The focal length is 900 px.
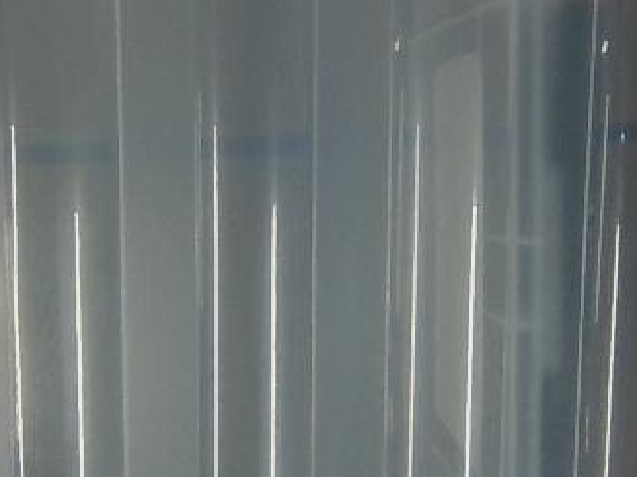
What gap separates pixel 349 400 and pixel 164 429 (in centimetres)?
9.8

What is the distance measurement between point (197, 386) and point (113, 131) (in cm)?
13.7

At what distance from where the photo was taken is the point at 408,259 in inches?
18.06

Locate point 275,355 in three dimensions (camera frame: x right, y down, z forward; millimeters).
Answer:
(-22, 60, 464)

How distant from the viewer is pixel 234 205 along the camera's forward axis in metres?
0.455

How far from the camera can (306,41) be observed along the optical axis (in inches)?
17.55

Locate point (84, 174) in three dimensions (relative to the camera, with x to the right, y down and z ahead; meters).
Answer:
(-0.118, -0.032, 0.454)

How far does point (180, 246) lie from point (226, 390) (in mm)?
79

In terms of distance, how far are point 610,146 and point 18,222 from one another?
302mm

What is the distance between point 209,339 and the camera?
0.463 m

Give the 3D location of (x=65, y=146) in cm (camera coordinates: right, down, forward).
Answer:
(-12.7, -4.6, 45.2)

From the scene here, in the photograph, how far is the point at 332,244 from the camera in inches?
18.01

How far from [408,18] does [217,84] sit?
100mm

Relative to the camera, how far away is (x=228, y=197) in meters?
0.455

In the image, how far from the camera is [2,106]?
45.0cm

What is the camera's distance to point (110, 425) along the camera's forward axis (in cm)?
46.9

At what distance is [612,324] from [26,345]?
30.3 cm

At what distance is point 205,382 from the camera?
18.35 inches
